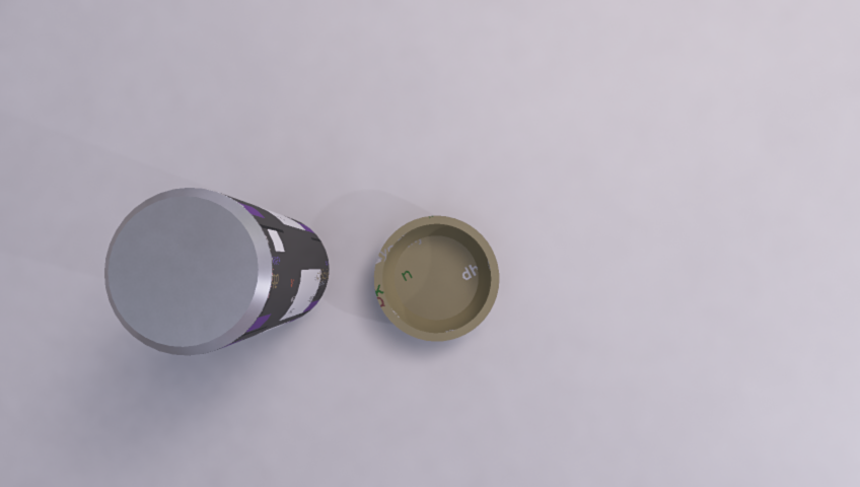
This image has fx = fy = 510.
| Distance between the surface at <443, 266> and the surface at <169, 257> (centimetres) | 16.2cm |
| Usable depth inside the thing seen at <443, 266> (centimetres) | 1.7cm |
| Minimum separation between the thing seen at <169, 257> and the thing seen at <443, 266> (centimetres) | 2.9cm |
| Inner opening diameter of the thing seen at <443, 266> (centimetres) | 6.4cm |
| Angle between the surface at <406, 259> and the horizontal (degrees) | 1° |
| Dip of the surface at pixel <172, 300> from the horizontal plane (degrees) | 0° |
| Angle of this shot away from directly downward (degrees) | 3° |
